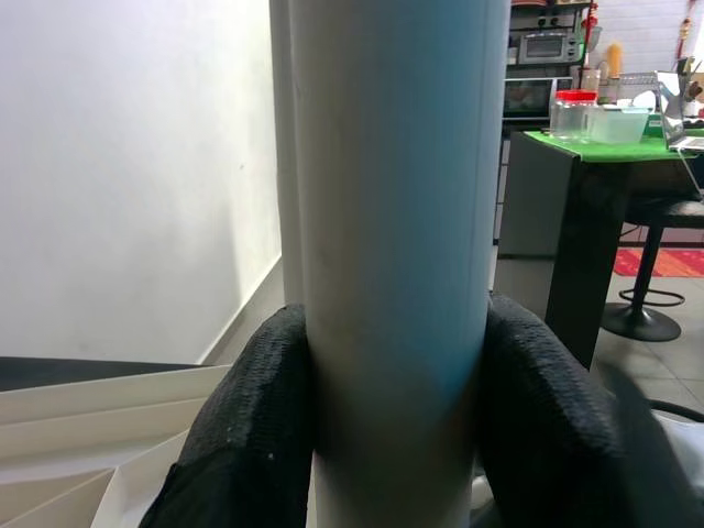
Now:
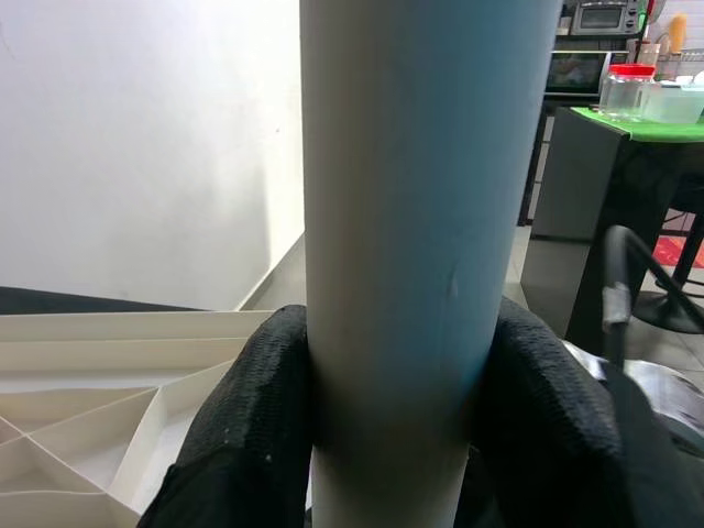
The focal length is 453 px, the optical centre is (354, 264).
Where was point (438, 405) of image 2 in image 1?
on the gripper
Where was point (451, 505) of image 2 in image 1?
on the gripper
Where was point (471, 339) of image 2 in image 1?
on the gripper
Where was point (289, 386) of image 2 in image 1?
on the gripper
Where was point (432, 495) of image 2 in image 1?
on the gripper
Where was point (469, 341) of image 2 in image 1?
on the gripper
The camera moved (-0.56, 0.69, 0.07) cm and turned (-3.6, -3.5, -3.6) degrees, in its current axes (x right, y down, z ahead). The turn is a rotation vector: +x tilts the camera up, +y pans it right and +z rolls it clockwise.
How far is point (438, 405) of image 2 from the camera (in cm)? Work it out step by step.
Match in image 1: it moves with the camera, so can't triangulate
Depth by eye ≈ 7.1 cm
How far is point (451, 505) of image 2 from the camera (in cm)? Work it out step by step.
Match in image 1: it moves with the camera, so can't triangulate
Depth by eye ≈ 8.6 cm
